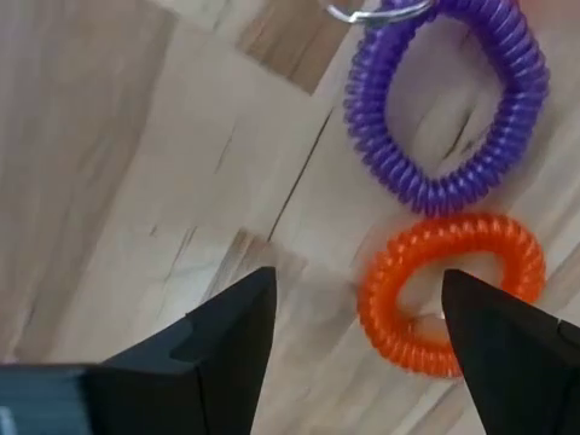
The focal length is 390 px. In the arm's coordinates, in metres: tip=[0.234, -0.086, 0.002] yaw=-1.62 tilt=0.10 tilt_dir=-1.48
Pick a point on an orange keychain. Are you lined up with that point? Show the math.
Orange keychain: pixel (392, 273)
Going straight down, the gripper lands at: (368, 289)
Gap right in the image ≈ 0.006 m
Gap up in the image ≈ 0.007 m
Image right, in the arm's axes = (cos(yaw), sin(yaw)) = (cos(-1.62), sin(-1.62)) = (-0.049, -0.999)
Image up, in the arm's axes = (-sin(yaw), cos(yaw)) = (0.999, -0.049)
Move = gap right × image right + gap up × image up = 0.006 × (-0.049, -0.999) + 0.007 × (0.999, -0.049) = (0.007, -0.006) m
Goal = tip + move = (0.234, -0.086) + (0.007, -0.006) = (0.241, -0.092) m
Distance to move = √(0.007² + (-0.006)²) = 0.009 m
Lined up (within 0.02 m)? 0.009 < 0.02, so yes
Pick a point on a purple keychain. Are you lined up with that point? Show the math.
Purple keychain: pixel (448, 106)
Going straight down, the gripper lands at: (368, 289)
Gap right in the image ≈ 0.018 m
Gap up in the image ≈ 0.050 m
Image right, in the arm's axes = (cos(yaw), sin(yaw)) = (cos(-1.62), sin(-1.62)) = (-0.049, -0.999)
Image up, in the arm's axes = (-sin(yaw), cos(yaw)) = (0.999, -0.049)
Move = gap right × image right + gap up × image up = 0.018 × (-0.049, -0.999) + 0.050 × (0.999, -0.049) = (0.049, -0.020) m
Goal = tip + move = (0.234, -0.086) + (0.049, -0.020) = (0.283, -0.106) m
Distance to move = √(0.049² + (-0.020)²) = 0.053 m
Lined up (within 0.02 m)? 0.053 ≥ 0.02, so no
